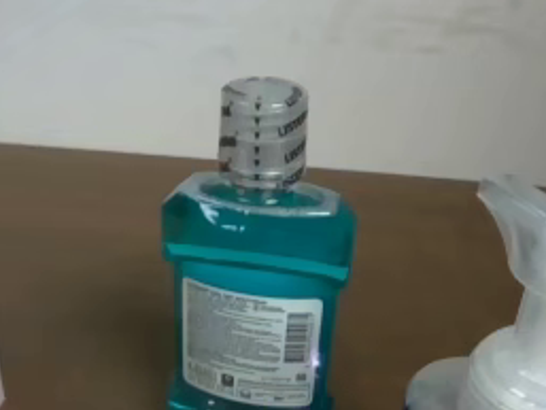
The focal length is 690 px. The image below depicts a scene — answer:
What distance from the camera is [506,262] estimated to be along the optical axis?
0.503 meters

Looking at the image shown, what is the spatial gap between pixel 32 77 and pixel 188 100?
0.141 meters

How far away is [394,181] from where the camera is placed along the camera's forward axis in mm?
616

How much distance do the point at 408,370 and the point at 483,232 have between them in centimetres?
19.2

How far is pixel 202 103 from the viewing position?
0.615 metres

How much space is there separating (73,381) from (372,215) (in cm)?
28.4

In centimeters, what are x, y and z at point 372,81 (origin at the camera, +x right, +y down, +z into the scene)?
(8.5, -10.4, 59.5)

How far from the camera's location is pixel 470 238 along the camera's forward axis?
1.739ft

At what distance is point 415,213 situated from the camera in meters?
0.566

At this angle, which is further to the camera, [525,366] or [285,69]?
[285,69]

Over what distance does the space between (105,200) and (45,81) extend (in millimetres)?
141

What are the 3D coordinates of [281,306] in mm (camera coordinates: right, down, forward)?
(3, 40, 271)

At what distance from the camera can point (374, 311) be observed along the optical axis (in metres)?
0.437

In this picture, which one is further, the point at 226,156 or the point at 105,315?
the point at 105,315

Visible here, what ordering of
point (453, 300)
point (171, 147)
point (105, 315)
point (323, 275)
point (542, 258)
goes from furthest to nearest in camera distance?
point (171, 147)
point (453, 300)
point (105, 315)
point (323, 275)
point (542, 258)

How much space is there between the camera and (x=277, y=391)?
11.58 inches

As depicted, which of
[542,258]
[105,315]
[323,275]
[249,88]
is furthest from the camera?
[105,315]

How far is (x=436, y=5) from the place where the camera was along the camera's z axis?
562 millimetres

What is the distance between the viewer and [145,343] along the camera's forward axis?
39.4 cm

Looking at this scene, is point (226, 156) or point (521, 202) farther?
point (226, 156)

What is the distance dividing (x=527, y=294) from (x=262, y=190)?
4.15 inches

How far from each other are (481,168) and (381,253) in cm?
17.7

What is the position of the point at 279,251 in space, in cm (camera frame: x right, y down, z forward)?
(0.2, 1.8, 25.9)
